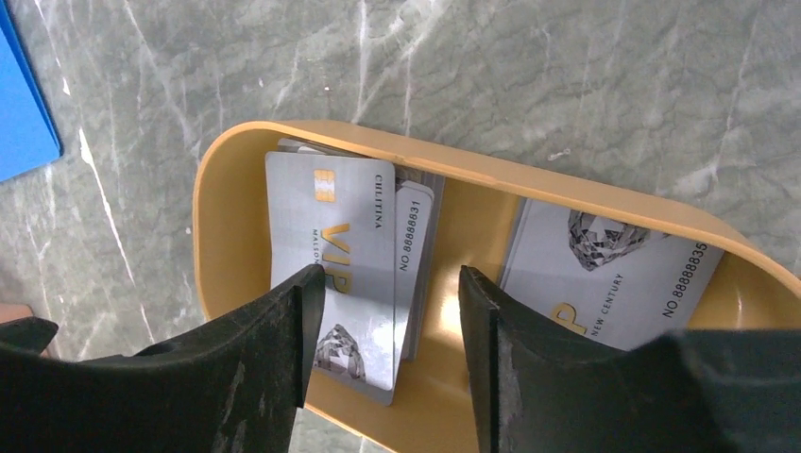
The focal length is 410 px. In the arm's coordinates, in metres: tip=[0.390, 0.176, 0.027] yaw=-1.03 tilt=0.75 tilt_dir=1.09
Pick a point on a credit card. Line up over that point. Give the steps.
Credit card: at (329, 191)
Spot straight below the gripper: (392, 276)
Gap right in the picture ≈ -0.020 m
Gap up in the picture ≈ 0.032 m
Picture right, in the arm's axes = (cos(yaw), sin(yaw)) = (cos(-1.03), sin(-1.03)) = (0.515, -0.857)
Picture up, in the arm's axes = (-sin(yaw), cos(yaw)) = (0.857, 0.515)
Move = gap right · picture right + gap up · picture up = -0.020 · (0.515, -0.857) + 0.032 · (0.857, 0.515) = (0.017, 0.034) m
Target = tip + move = (0.390, 0.176) + (0.017, 0.034) = (0.407, 0.210) m
Length of the move = √(0.017² + 0.034²) = 0.038 m
Already lined up (within 0.02 m)? 0.038 ≥ 0.02, so no
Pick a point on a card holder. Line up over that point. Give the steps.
Card holder: at (752, 294)
Spot straight below the gripper: (392, 276)
Gap right in the picture ≈ 0.107 m
Gap up in the picture ≈ 0.008 m (measured in the arm's xy plane; from this camera angle, the point appears below the landing spot)
Picture right, in the arm's axes = (cos(yaw), sin(yaw)) = (cos(-1.03), sin(-1.03)) = (0.515, -0.857)
Picture up, in the arm's axes = (-sin(yaw), cos(yaw)) = (0.857, 0.515)
Move = gap right · picture right + gap up · picture up = 0.107 · (0.515, -0.857) + 0.008 · (0.857, 0.515) = (0.062, -0.088) m
Target = tip + move = (0.390, 0.176) + (0.062, -0.088) = (0.452, 0.088) m
Length of the move = √(0.062² + (-0.088)²) = 0.108 m
Already lined up (within 0.02 m)? 0.108 ≥ 0.02, so no
